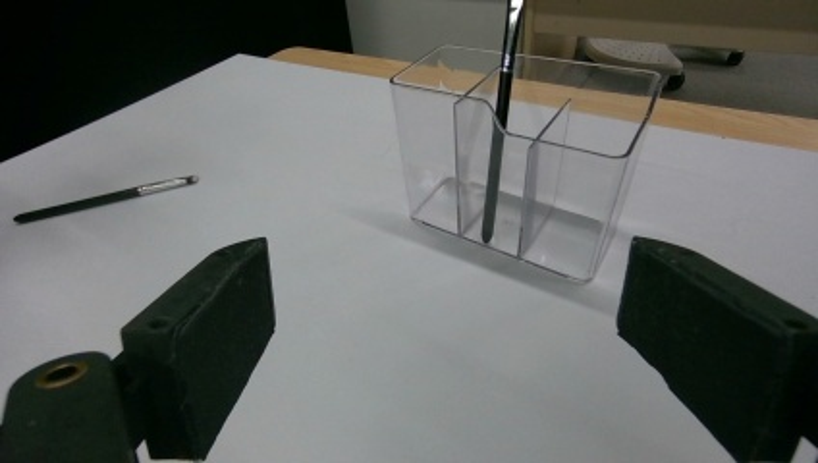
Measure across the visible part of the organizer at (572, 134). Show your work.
Physical span ≈ 11.3 cm
Edges: (475, 241), (533, 57)
Span in pixels = √((533 - 475)² + (241 - 57)²) = 193 px
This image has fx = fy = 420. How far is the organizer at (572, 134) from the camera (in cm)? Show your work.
Distance from the camera = focal length × physical span / span in pixels = 420 × 11.3 / 193 = 24.6 cm
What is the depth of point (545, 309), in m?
0.228
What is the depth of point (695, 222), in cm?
26.3
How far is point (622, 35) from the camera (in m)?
1.265
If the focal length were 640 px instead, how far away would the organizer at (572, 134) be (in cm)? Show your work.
Distance from the camera = focal length × physical span / span in pixels = 640 × 11.3 / 193 = 37.5 cm
